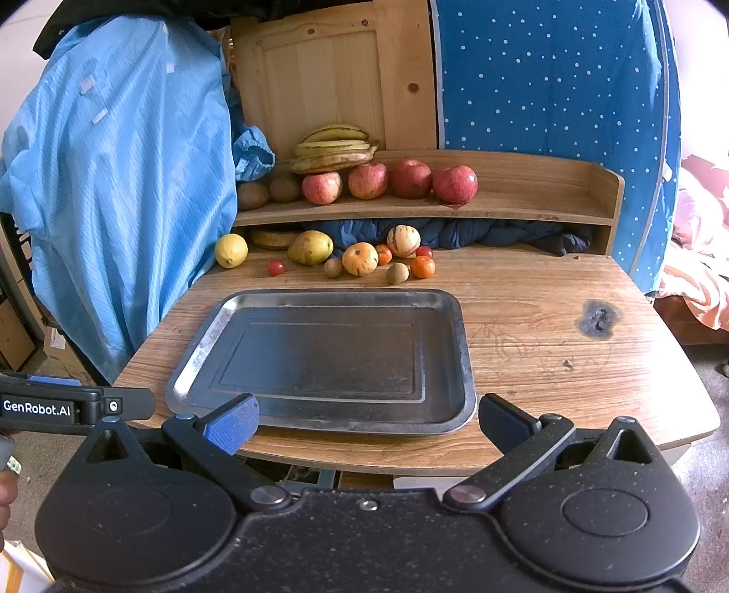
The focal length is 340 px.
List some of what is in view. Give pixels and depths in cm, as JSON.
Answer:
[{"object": "table", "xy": [546, 356], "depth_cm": 31.6}, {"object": "shelf", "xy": [537, 201], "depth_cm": 48.8}]

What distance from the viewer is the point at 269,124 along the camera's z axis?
1.752 feet

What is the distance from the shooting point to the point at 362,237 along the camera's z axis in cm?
51.3

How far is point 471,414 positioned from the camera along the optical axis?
0.258 meters

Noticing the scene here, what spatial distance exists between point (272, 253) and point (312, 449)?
0.380 meters

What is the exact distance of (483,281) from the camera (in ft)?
1.427

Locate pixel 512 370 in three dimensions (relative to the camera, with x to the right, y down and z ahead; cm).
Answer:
(14.0, 5.4, 30.8)

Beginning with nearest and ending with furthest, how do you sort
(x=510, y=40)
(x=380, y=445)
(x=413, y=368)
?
1. (x=380, y=445)
2. (x=413, y=368)
3. (x=510, y=40)

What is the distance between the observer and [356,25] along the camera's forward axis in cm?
40.7

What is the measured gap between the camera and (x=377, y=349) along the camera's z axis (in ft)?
1.148

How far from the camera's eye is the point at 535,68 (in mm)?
393

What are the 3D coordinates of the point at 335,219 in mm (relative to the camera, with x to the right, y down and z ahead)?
(-51, -145, 507)

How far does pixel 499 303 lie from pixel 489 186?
25.6 centimetres

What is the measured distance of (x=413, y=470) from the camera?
241 mm

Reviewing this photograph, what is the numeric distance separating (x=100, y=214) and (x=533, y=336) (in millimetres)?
557

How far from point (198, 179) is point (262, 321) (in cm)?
27.5

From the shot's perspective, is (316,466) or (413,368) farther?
(413,368)

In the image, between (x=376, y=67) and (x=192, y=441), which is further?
(x=376, y=67)
